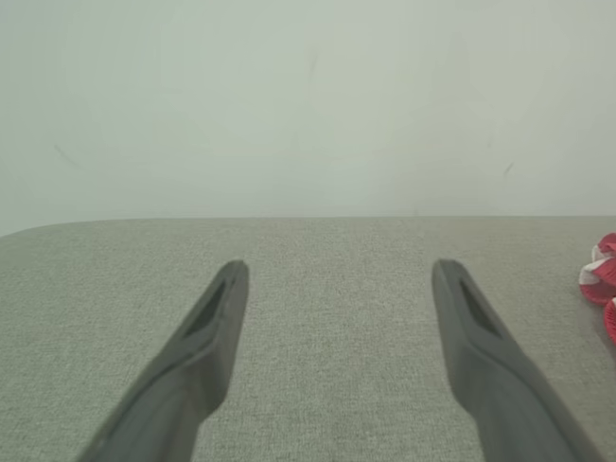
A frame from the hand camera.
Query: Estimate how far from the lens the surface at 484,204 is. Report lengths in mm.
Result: 632
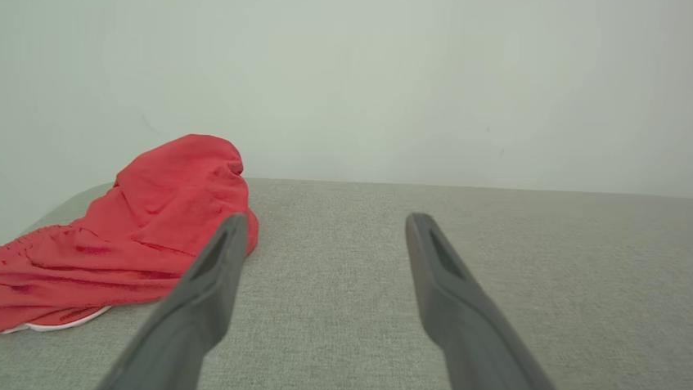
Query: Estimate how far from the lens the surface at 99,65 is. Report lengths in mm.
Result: 593
